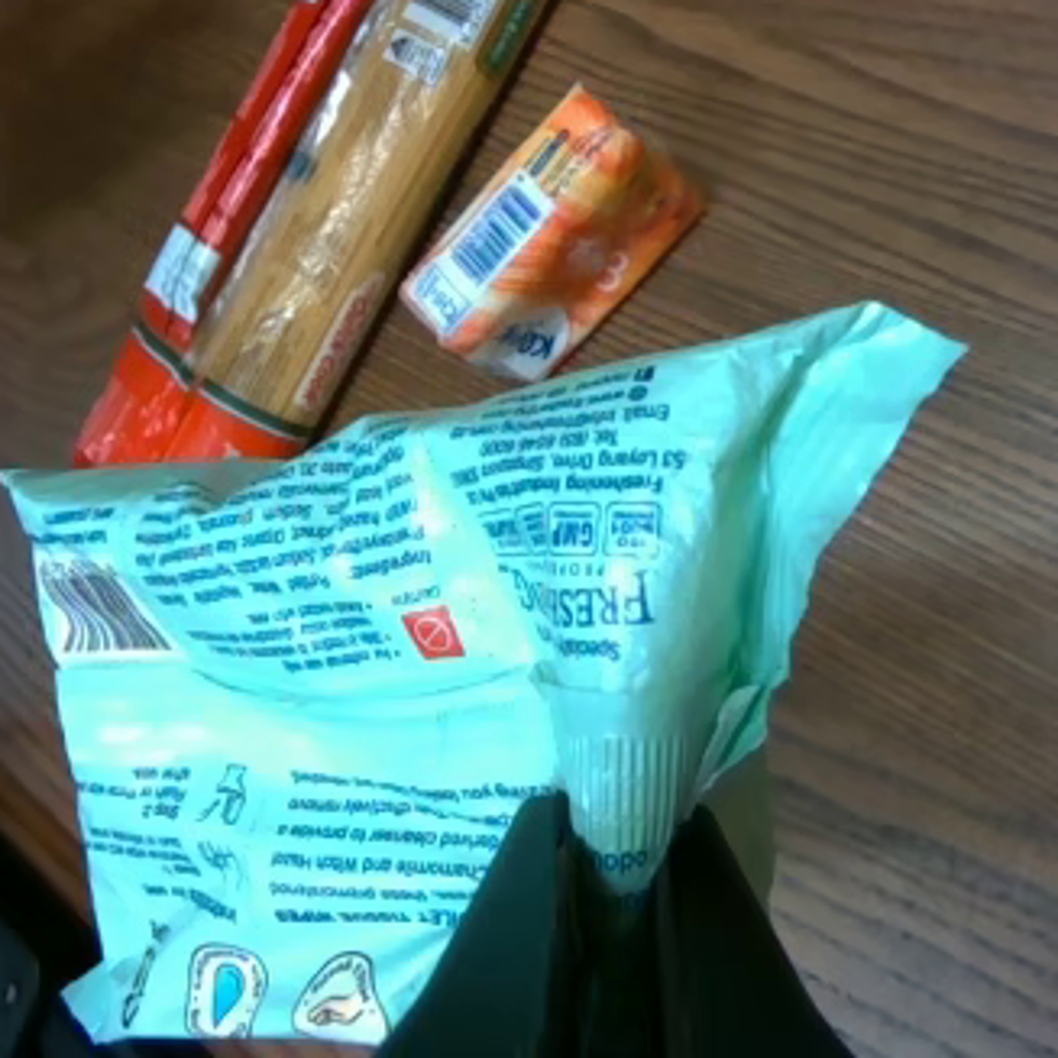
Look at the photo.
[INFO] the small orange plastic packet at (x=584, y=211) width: 7cm
